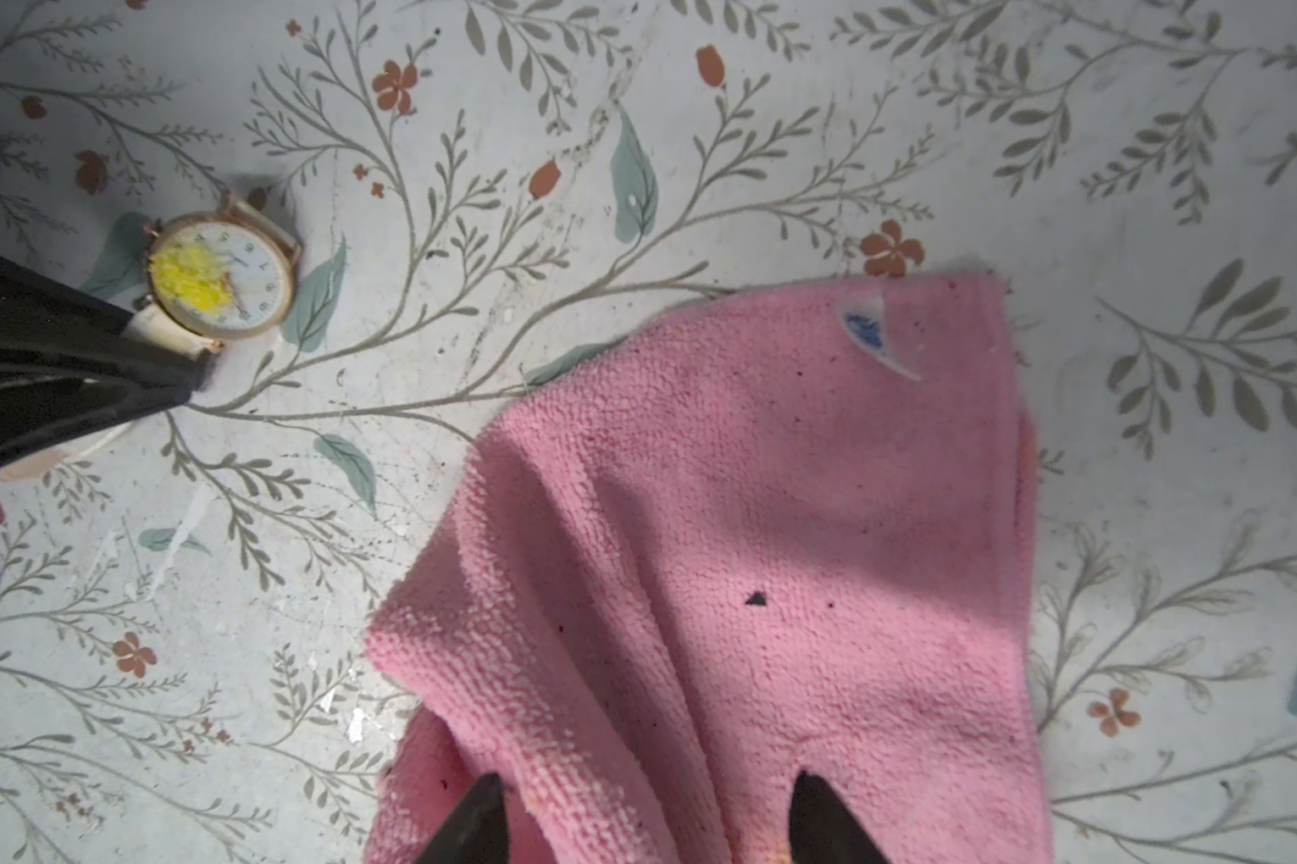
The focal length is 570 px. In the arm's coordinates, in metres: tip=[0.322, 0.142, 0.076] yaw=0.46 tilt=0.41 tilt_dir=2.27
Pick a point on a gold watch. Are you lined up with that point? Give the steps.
Gold watch: pixel (220, 274)
Going straight down, the gripper lands at: (682, 670)
Offset right in the image ~ -0.124 m
Offset up in the image ~ 0.098 m
Image right, in the arm's axes = (cos(yaw), sin(yaw)) = (cos(0.46), sin(0.46)) = (0.896, 0.444)
Image up, in the arm's axes = (-sin(yaw), cos(yaw)) = (-0.444, 0.896)
Move = offset right * image right + offset up * image up = -0.124 * (0.896, 0.444) + 0.098 * (-0.444, 0.896) = (-0.155, 0.033) m
Target = tip + move = (0.322, 0.142) + (-0.155, 0.033) = (0.167, 0.175) m
Distance to move = sqrt((-0.155)**2 + 0.033**2) = 0.158 m
Lined up (within 0.02 m)? 0.158 >= 0.02, so no
